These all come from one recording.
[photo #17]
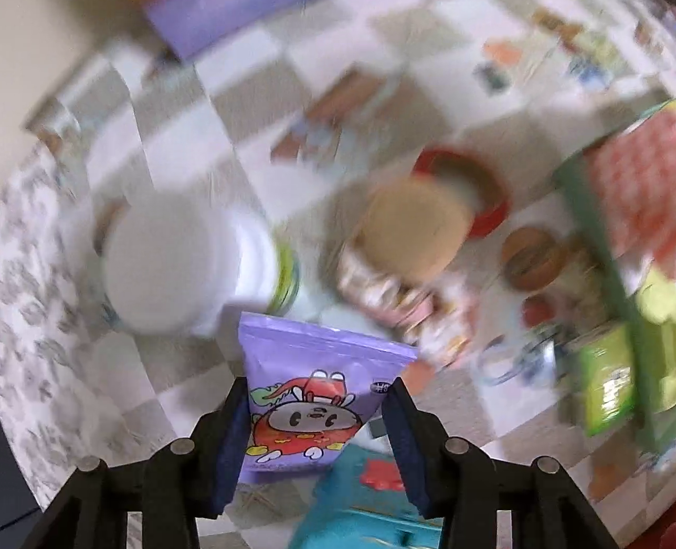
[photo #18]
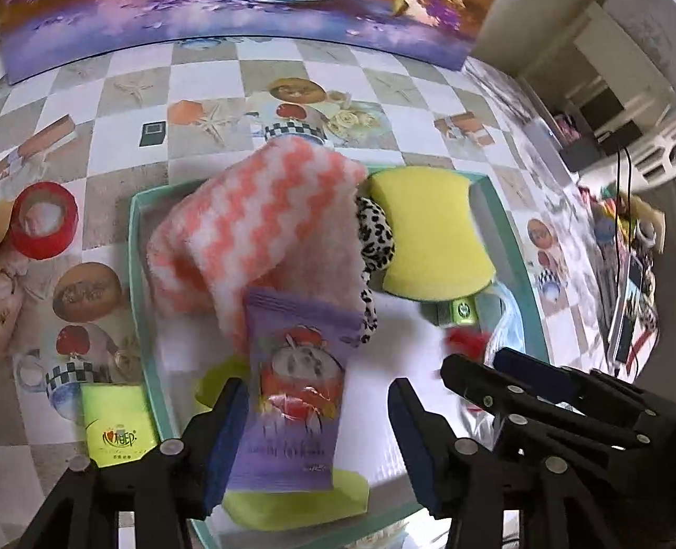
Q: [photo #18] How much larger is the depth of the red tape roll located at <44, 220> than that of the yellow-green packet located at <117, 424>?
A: 3.1 centimetres
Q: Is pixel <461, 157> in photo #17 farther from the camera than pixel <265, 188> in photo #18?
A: yes
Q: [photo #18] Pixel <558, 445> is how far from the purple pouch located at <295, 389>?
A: 11.8 centimetres
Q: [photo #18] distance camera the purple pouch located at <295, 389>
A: 14.8 centimetres
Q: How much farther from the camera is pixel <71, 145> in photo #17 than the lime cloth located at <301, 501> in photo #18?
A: 7.9 centimetres
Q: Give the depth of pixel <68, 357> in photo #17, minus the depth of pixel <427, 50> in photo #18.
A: -14.2 centimetres
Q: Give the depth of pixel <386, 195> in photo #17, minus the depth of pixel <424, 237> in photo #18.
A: -5.0 centimetres
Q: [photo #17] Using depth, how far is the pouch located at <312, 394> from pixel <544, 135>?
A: 22.9 centimetres
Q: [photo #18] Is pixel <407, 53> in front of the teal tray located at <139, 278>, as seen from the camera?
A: no
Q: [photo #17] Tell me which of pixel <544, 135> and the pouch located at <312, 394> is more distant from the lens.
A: pixel <544, 135>
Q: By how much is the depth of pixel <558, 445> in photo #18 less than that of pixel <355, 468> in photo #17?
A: 7.5 centimetres
